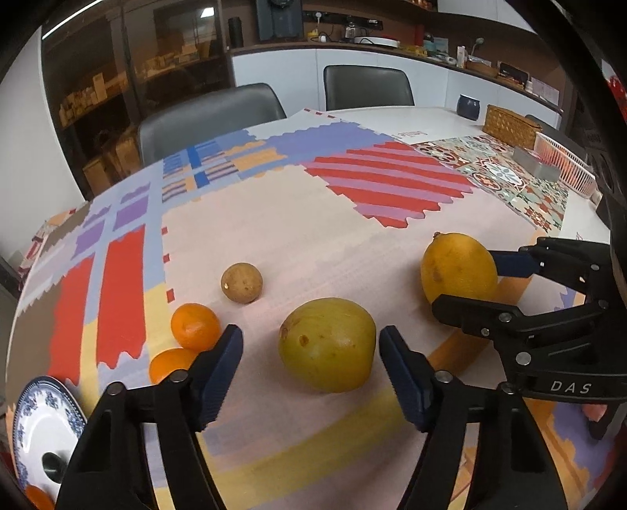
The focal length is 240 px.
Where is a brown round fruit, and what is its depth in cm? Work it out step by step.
Pixel: (242, 282)
Endpoints: (235, 301), (248, 263)
Apparent size = √((248 - 235)² + (301 - 263)²) = 40 px
Actual size ≈ 2.7 cm
Distance = focal length × actual size / apparent size = 240 × 2.7 / 40 = 16.2 cm
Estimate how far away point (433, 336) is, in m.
0.140
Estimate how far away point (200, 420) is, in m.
0.060
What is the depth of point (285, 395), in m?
0.123
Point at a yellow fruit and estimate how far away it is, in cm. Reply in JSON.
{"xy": [455, 266], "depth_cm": 12.1}
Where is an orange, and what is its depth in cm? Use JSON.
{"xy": [171, 360], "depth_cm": 10.8}
